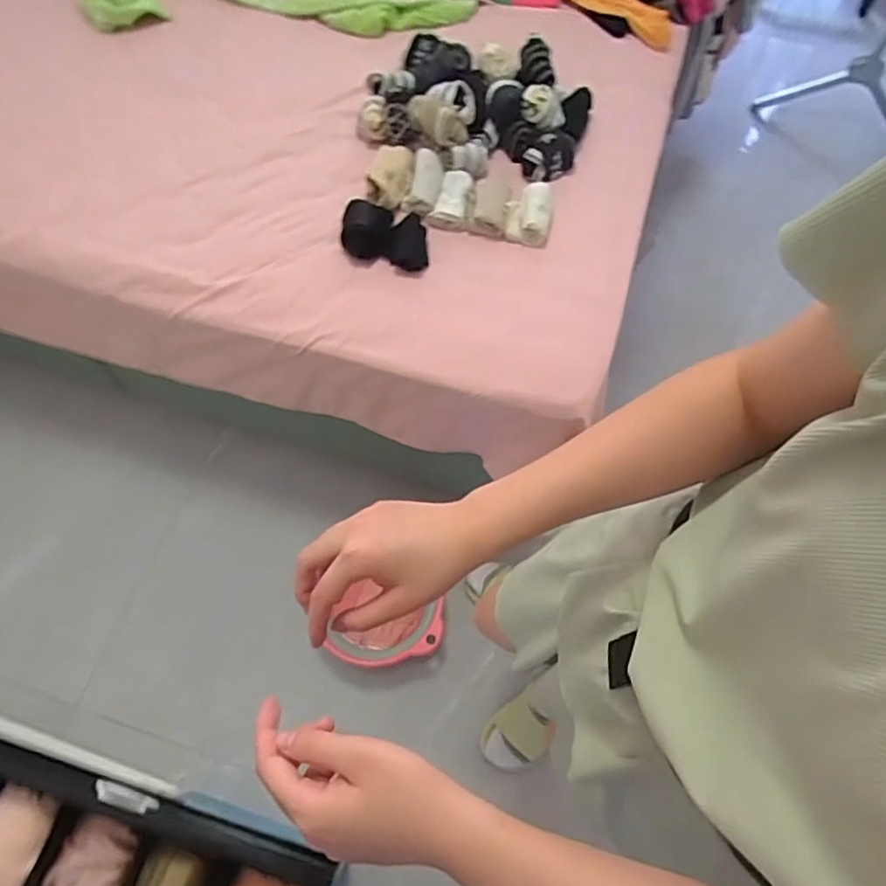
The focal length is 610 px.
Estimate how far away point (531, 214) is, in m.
0.97
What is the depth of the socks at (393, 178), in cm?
101.8
